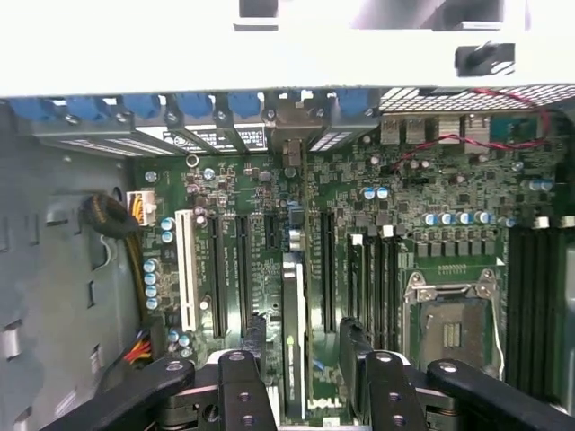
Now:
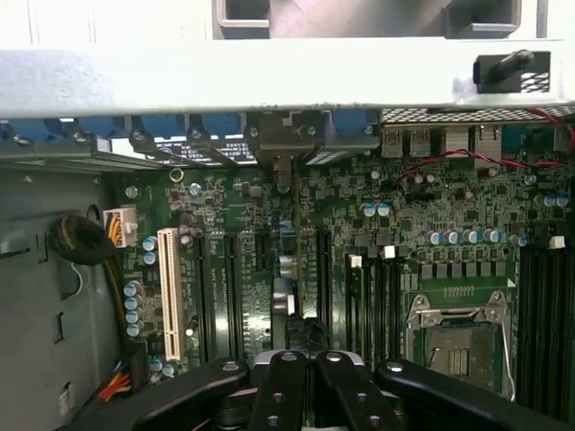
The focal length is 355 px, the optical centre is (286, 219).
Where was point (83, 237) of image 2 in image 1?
[111, 213]
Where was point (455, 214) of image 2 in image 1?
[448, 197]
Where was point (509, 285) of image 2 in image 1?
[498, 263]
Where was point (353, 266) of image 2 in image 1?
[354, 243]
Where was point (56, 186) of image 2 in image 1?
[87, 167]
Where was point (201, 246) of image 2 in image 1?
[215, 226]
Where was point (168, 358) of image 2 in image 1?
[184, 329]
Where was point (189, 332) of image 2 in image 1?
[203, 306]
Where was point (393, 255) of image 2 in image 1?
[391, 234]
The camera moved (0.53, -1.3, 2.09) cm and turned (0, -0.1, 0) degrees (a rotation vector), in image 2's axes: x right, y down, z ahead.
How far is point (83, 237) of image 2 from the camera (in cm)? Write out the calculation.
Match in image 1: (111, 213)
Lens distortion: small
With the camera's turn undone = (111, 213) rotated by (0, 0.1, 0) degrees = (112, 213)
Disparity in x = 112 − 83 = 29 px
Pixels from centre = 112 − 286 = -174 px
Depth = (focal length × move right − pixels from centre × move ahead) ÷ disparity = (355 × 0.53 − (-174) × 2.09) ÷ 29 = (188.15 − (-363.66)) ÷ 29 = 551.81 ÷ 29 = 19.0 cm
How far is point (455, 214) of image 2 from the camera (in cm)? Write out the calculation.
Match in image 1: (448, 197)
Lens distortion: small
With the camera's turn undone = (448, 197) rotated by (0, 0.1, 0) degrees = (449, 197)
Disparity in y = 197 − 214 = -17 px
Pixels from centre = 197 − 219 = -22 px
Depth = (focal length × move down − pixels from centre × move ahead) ÷ disparity = (355 × (-1.3) − (-22) × 2.09) ÷ (-17) = (-461.5 − (-45.98)) ÷ (-17) = -415.52 ÷ (-17) = 24.4 cm
